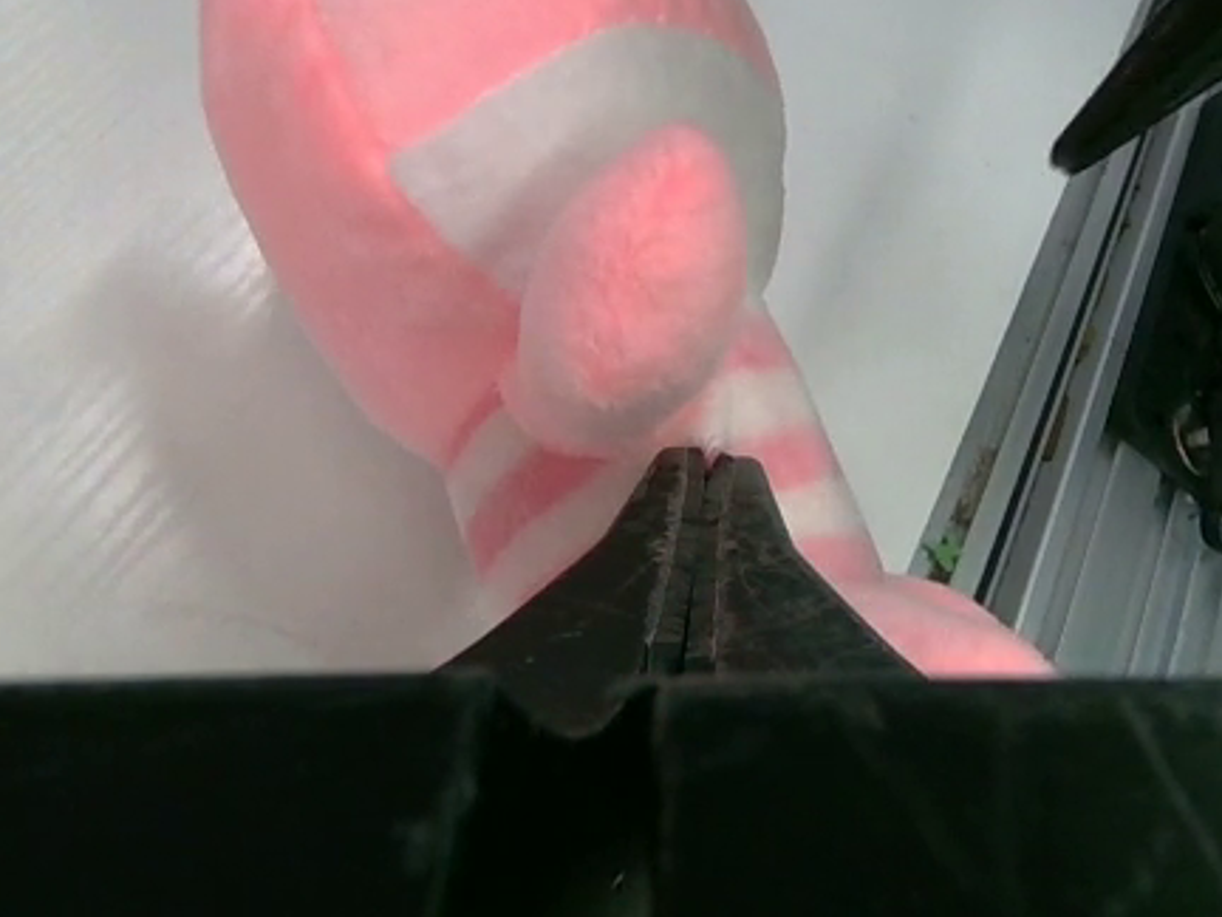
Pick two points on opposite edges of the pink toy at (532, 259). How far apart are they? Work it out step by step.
Real span ≈ 7.7 cm
Opposite edges: (325, 353), (782, 147)
Span in the image = √((782 - 325)² + (353 - 147)²) = 501 px
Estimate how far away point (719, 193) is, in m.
0.130
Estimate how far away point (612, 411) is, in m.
0.130
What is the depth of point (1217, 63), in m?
0.160
